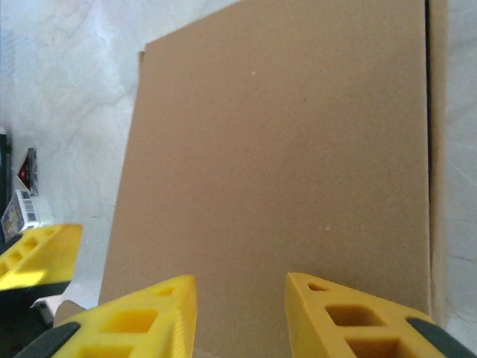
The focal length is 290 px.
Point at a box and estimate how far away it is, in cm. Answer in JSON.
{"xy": [284, 153], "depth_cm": 10.6}
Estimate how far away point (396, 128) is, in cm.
8.8
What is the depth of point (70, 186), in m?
0.36
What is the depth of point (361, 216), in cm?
8.9
